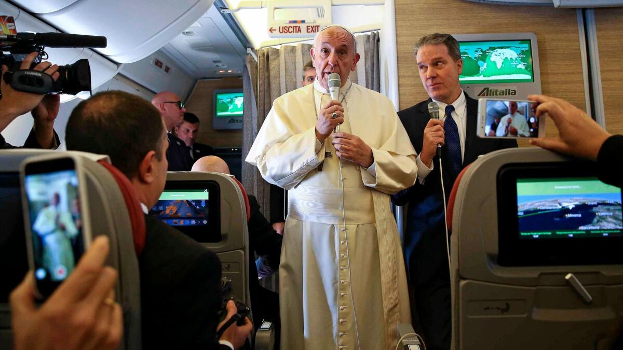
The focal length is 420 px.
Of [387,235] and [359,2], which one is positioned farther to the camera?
[359,2]

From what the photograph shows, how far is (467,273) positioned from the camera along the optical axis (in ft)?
4.24

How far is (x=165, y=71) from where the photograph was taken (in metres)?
5.88

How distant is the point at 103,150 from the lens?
114 centimetres

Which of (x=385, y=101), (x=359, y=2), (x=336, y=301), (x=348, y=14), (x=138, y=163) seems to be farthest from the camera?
(x=348, y=14)

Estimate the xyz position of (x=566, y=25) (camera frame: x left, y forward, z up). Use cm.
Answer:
(-193, 322, 114)

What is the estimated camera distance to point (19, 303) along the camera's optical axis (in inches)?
26.6

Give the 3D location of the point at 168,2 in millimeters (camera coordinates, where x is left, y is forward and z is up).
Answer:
(1134, 3367, 1366)

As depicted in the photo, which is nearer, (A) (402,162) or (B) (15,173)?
(B) (15,173)

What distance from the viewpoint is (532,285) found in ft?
4.25

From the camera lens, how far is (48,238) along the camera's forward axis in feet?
2.60

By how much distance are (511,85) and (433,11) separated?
81cm

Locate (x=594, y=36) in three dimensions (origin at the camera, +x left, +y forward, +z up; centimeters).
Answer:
(-212, 318, 104)

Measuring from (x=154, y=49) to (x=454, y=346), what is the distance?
3677 mm

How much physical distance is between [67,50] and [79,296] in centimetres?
336

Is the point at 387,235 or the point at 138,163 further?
the point at 387,235

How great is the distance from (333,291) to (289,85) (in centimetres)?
279

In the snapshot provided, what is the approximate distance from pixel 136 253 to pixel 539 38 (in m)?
3.29

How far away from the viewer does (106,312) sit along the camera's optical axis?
738 millimetres

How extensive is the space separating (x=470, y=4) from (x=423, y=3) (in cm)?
35

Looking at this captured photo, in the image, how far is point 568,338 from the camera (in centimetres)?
130

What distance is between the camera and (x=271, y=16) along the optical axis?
3.96m

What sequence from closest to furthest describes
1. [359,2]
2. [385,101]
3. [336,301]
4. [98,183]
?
[98,183], [336,301], [385,101], [359,2]
